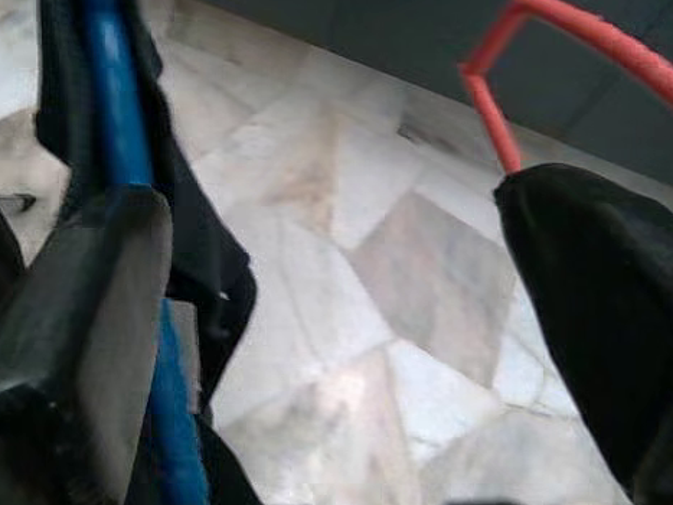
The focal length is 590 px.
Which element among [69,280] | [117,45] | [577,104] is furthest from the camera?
[577,104]

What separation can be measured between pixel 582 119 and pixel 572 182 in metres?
0.89

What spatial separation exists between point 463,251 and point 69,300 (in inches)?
39.07

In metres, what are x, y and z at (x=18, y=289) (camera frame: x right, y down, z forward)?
(-0.036, 0.004, 0.063)

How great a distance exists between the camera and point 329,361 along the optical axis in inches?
35.08

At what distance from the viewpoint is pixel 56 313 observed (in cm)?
6.0

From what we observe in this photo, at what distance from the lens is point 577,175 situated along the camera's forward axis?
0.290 ft

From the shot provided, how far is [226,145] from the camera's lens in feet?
3.51

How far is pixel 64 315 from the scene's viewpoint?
60 millimetres

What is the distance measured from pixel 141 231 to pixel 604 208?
0.06 metres

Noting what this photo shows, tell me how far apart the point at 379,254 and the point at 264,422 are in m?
0.34

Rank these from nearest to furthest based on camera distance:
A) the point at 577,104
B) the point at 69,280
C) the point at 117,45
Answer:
the point at 69,280, the point at 117,45, the point at 577,104

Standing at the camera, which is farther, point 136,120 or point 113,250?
point 136,120

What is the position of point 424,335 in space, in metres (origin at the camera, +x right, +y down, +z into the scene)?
(0.136, 0.129, 0.937)

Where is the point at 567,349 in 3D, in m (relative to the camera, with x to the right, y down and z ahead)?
(0.032, 0.013, 0.085)

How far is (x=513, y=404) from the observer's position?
2.990 feet

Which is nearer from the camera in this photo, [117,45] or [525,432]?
[117,45]

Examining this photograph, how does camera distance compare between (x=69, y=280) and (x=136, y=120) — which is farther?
(x=136, y=120)

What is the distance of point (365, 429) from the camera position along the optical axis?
2.798 ft

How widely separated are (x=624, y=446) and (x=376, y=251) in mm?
924

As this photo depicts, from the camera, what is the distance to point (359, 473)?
82.1 centimetres

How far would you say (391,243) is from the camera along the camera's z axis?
1.01 metres

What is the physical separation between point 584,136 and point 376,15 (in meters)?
0.37
